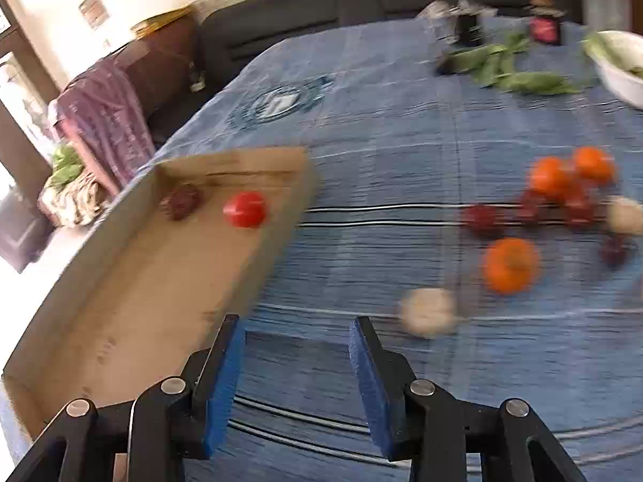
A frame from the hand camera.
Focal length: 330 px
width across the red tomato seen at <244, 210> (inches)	1.4
